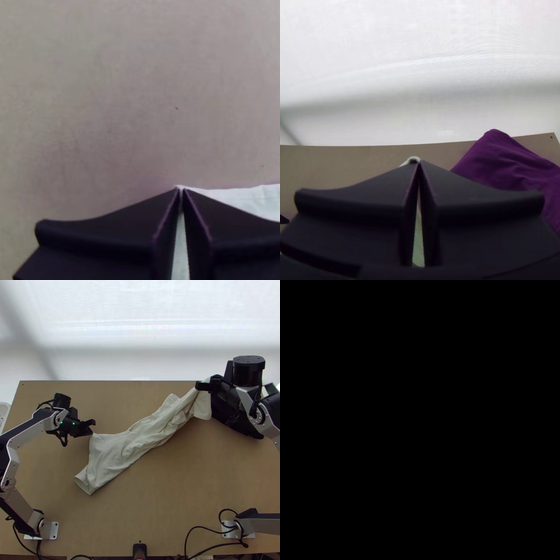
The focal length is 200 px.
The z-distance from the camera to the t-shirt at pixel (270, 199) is 5.8 inches.
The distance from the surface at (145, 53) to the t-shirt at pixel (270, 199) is 6.2 inches.
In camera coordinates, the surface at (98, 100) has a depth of 4.5 inches.
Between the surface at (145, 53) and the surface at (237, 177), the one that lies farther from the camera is the surface at (237, 177).
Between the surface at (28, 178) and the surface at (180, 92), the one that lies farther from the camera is the surface at (180, 92).
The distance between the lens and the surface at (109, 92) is 4.6 inches.
